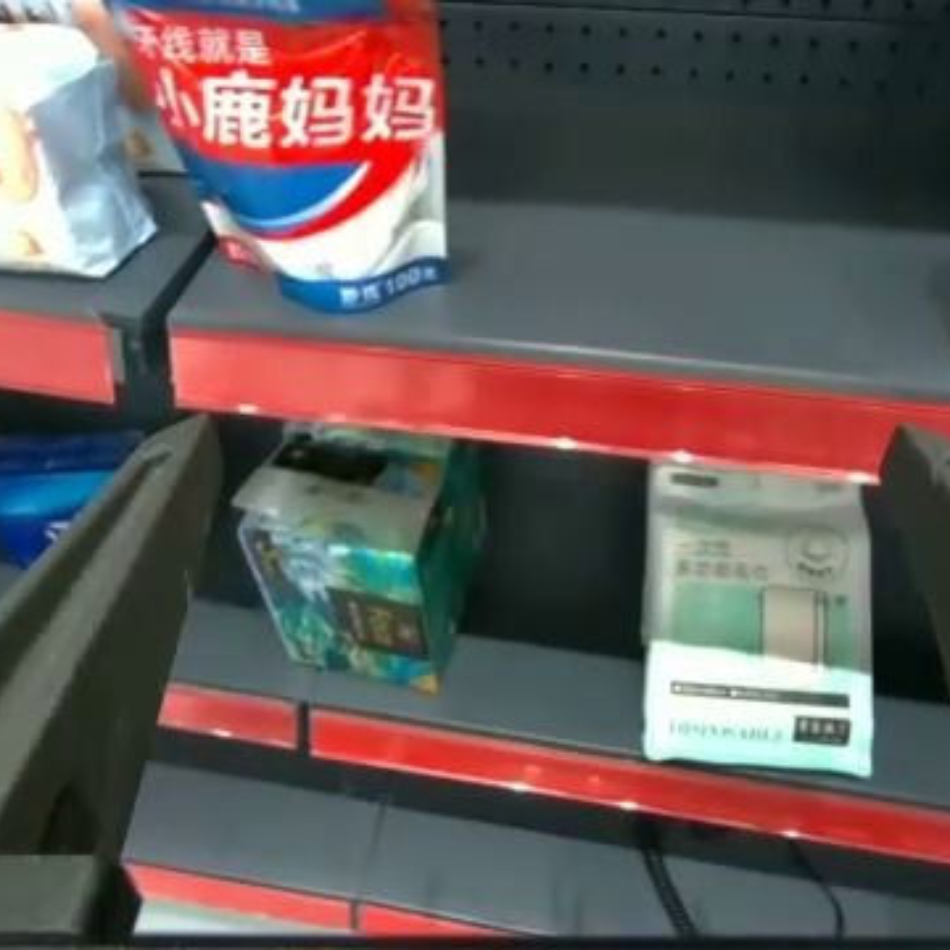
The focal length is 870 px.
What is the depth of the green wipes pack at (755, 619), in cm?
66.4
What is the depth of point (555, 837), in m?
0.973
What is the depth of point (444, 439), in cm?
64.9
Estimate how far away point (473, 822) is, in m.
0.977
